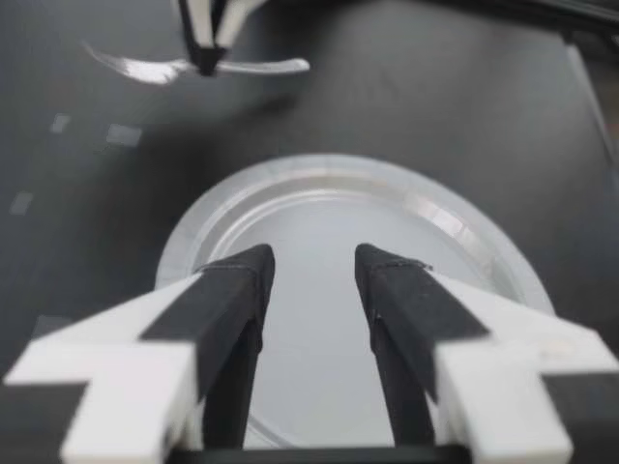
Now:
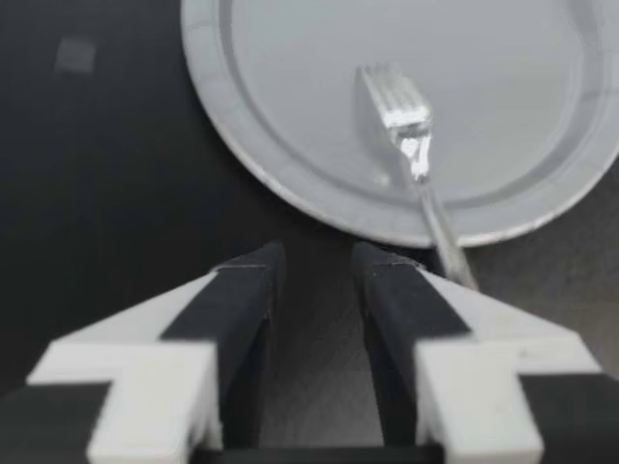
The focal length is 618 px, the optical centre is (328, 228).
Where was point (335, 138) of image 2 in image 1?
[292, 406]
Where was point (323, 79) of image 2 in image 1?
[281, 351]
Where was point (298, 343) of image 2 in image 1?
out of view
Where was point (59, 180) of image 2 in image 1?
out of view
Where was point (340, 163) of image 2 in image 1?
[298, 431]
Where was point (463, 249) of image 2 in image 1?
out of view
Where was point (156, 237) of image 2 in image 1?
out of view
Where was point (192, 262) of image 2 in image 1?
out of view
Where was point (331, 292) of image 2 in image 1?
out of view
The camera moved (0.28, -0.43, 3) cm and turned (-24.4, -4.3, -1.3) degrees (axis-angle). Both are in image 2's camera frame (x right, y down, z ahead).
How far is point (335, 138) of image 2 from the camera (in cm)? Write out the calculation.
In image 1: (292, 406)
Lens distortion: small
Corrected for the turn = (292, 406) rotated by (24.4, 4.3, 1.3) degrees = (339, 137)
Shift in x = 339 - 335 = 4 px, too small to triangulate
Depth ≈ 33.3 cm
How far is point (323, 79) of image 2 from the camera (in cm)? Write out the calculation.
In image 1: (281, 351)
Lens distortion: small
Corrected for the turn = (281, 351) rotated by (24.4, 4.3, 1.3) degrees = (328, 83)
Shift in x = 328 - 323 = 5 px, too small to triangulate
Depth ≈ 34.3 cm
